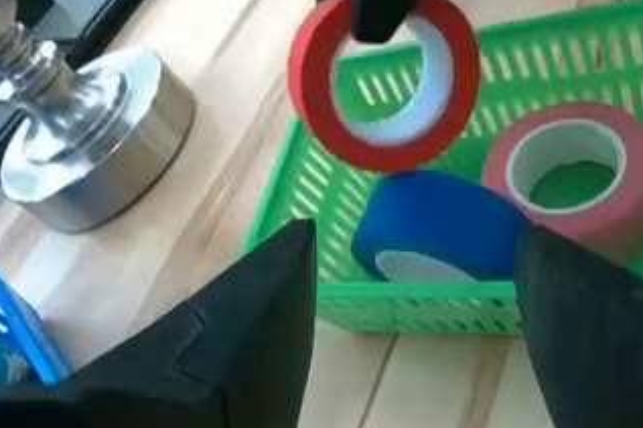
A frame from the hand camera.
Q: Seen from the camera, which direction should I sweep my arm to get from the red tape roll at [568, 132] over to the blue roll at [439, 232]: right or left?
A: left
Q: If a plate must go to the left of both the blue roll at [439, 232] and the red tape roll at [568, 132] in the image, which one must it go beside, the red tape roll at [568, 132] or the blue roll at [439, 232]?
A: the blue roll
